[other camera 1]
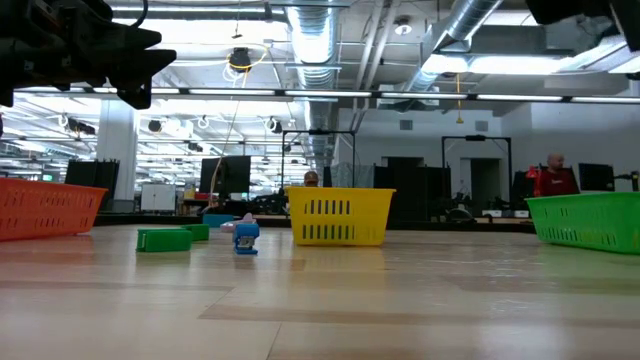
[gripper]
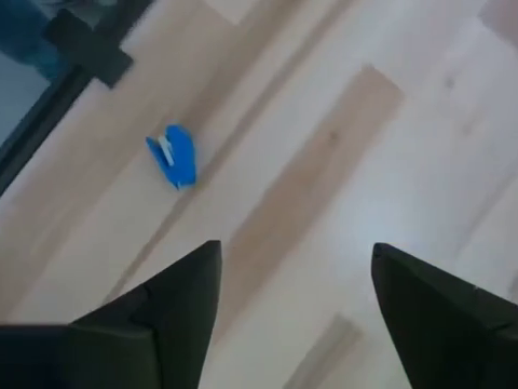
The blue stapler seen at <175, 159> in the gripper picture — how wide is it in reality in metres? ~0.025 meters.
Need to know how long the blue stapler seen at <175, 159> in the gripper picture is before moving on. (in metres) ~0.039 meters.
